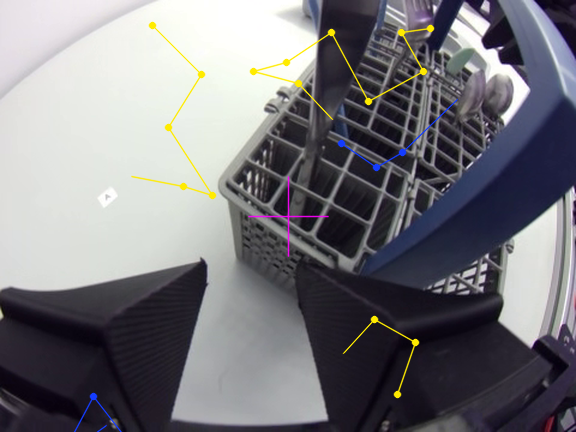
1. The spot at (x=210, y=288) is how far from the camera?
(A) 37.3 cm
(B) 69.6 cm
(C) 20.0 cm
(C)
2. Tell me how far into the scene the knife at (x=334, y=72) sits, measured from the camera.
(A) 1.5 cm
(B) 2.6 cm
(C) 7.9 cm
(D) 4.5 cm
(C)
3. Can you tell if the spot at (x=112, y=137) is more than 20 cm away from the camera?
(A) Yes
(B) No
(A)
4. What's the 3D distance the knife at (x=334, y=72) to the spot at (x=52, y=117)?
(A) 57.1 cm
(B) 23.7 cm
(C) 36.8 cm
(C)
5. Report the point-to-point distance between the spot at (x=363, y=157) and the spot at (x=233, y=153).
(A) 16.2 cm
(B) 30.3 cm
(A)
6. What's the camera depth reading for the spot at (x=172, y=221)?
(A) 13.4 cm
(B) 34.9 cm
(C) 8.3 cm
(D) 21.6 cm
(D)
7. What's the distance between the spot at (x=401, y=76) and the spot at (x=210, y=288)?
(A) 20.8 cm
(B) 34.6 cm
(A)
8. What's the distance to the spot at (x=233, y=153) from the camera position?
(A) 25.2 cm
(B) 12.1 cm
(A)
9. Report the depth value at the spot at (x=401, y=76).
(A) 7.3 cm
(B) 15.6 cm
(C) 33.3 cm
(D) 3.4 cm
(B)
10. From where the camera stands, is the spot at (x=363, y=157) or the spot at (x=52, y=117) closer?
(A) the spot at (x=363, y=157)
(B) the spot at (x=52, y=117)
(A)
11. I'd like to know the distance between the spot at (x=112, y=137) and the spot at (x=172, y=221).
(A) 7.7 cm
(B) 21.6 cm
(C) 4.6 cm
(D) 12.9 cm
(D)
